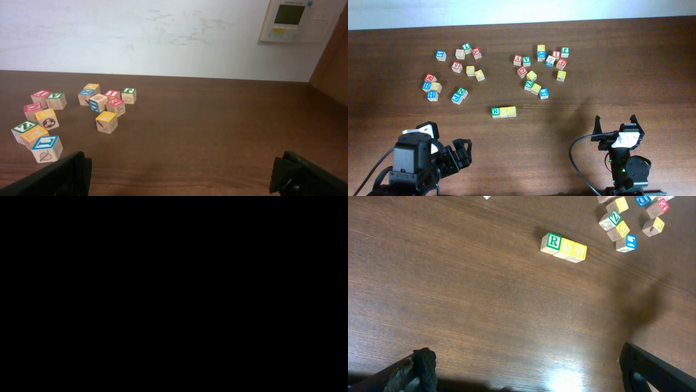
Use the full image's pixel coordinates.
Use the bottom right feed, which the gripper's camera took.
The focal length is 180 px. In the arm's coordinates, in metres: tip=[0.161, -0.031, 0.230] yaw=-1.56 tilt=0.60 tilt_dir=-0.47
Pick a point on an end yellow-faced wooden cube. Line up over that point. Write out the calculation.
End yellow-faced wooden cube: at (580, 251)
Spot straight below the gripper: (481, 320)
Gap right in the picture ≈ 0.195 m
Gap up in the picture ≈ 0.141 m
Picture right, in the arm's axes = (cos(yaw), sin(yaw)) = (cos(-1.56), sin(-1.56)) = (0.011, -1.000)
Picture up, in the arm's axes = (-sin(yaw), cos(yaw)) = (1.000, 0.011)
Move = gap right × picture right + gap up × picture up = 0.195 × (0.011, -1.000) + 0.141 × (1.000, 0.011) = (0.143, -0.193) m
New position = tip + move = (0.161, -0.031) + (0.143, -0.193) = (0.304, -0.224) m
Distance to move = √(0.143² + (-0.193)²) = 0.240 m
Lined up to begin with (within 0.02 m)? 0.240 ≥ 0.02, so no
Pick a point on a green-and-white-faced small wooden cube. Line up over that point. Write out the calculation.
Green-and-white-faced small wooden cube: at (552, 241)
Spot straight below the gripper: (481, 320)
Gap right in the picture ≈ 0.130 m
Gap up in the picture ≈ 0.156 m
Picture right, in the arm's axes = (cos(yaw), sin(yaw)) = (cos(-1.56), sin(-1.56)) = (0.011, -1.000)
Picture up, in the arm's axes = (-sin(yaw), cos(yaw)) = (1.000, 0.011)
Move = gap right × picture right + gap up × picture up = 0.130 × (0.011, -1.000) + 0.156 × (1.000, 0.011) = (0.157, -0.128) m
New position = tip + move = (0.161, -0.031) + (0.157, -0.128) = (0.318, -0.159) m
Distance to move = √(0.157² + (-0.128)²) = 0.203 m
Lined up to begin with (within 0.02 m)? 0.203 ≥ 0.02, so no
